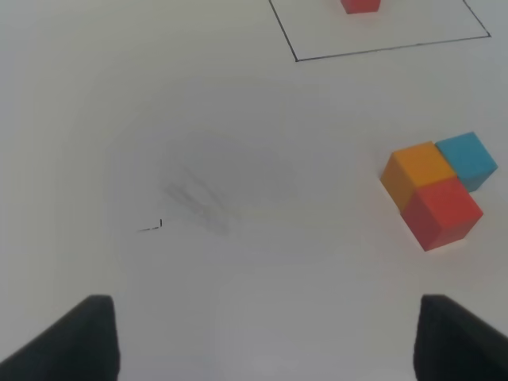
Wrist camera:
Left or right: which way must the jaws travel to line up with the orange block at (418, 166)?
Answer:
right
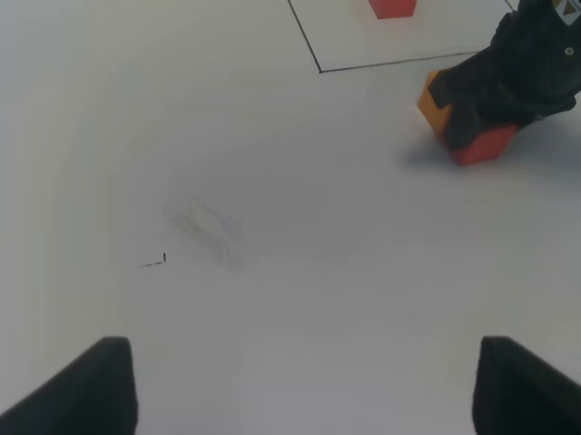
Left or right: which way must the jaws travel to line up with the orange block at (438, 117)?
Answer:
right
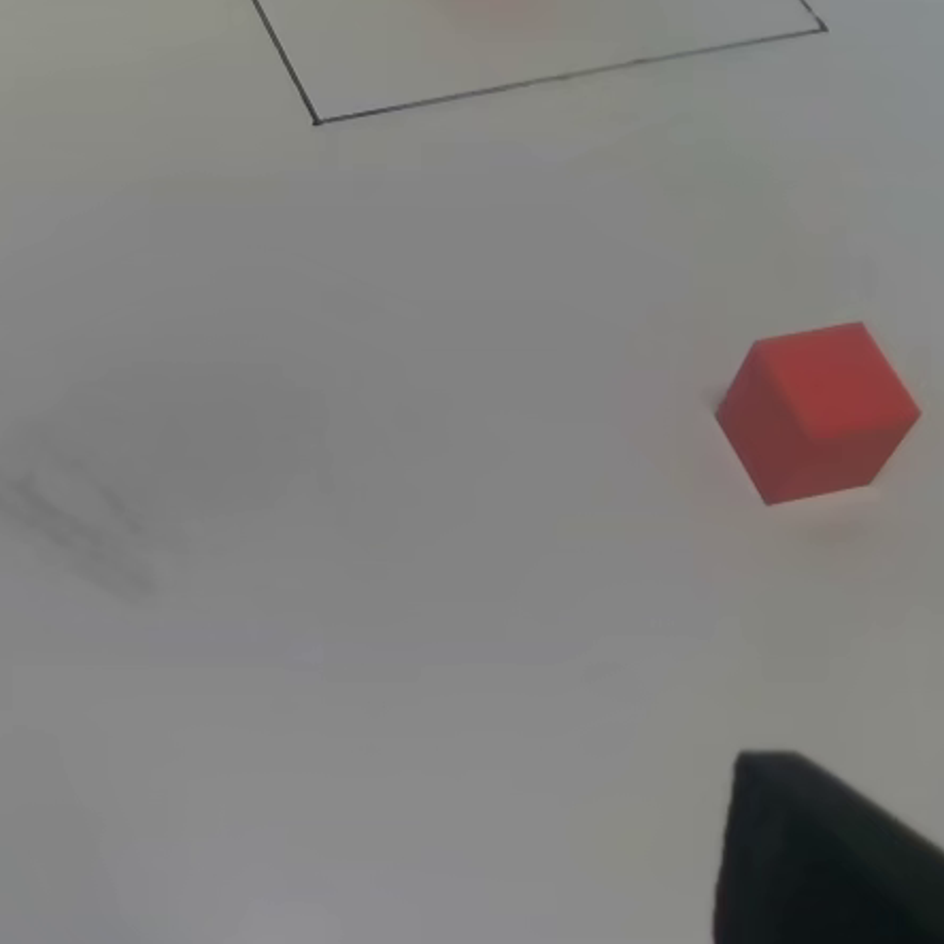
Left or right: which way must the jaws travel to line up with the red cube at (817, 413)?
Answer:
right
